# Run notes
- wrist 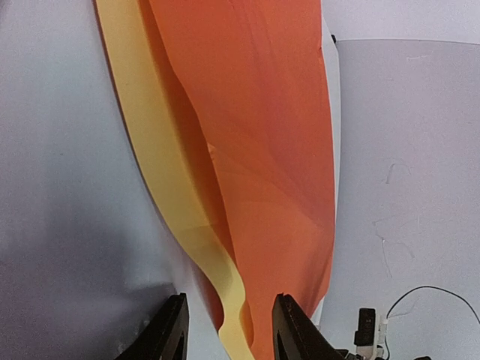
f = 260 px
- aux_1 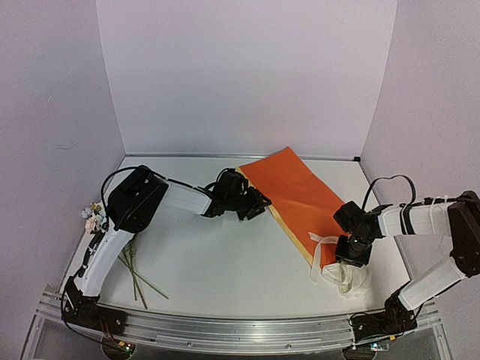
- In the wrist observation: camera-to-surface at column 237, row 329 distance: 12.9 cm
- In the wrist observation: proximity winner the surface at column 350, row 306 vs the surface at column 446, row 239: The surface at column 446, row 239
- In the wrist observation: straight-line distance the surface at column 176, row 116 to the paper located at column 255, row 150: 5.6 cm
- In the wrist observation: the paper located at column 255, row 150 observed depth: 12.9 cm
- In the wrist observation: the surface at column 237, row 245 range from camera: 11.7 cm
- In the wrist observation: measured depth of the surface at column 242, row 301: 12.6 cm
